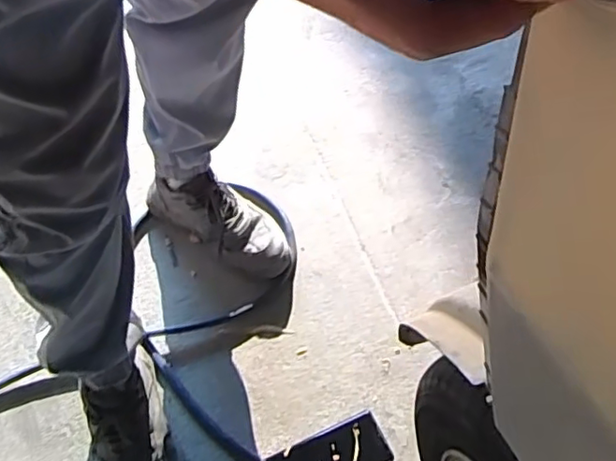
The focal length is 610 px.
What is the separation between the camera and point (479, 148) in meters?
1.035

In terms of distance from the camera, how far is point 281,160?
42.99 inches

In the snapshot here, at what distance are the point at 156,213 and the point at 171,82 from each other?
29.1 centimetres

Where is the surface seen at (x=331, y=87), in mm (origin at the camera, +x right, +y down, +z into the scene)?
(43, -259, 1096)

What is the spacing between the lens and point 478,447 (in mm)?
500

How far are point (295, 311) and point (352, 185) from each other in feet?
0.808

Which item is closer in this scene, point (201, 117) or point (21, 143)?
point (21, 143)

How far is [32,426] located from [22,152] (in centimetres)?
52.4

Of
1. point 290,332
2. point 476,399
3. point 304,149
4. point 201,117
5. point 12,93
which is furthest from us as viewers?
point 304,149

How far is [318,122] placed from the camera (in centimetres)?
108.3

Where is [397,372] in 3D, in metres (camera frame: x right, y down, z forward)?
(0.130, 0.206, 0.879)

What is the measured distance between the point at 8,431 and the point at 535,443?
30.23 inches

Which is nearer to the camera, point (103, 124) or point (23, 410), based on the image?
point (103, 124)

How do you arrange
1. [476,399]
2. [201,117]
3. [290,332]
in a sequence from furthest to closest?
[290,332], [201,117], [476,399]

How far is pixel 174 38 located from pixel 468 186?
0.538m

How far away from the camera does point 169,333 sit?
0.913 metres

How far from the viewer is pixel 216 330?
91.6cm

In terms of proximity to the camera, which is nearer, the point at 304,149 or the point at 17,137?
the point at 17,137

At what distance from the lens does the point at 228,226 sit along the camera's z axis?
0.917 m

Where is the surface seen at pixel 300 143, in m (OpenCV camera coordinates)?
(-0.014, -0.155, 1.082)

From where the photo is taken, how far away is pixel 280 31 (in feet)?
3.774

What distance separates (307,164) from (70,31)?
64.9 cm

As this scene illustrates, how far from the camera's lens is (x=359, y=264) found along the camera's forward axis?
961mm
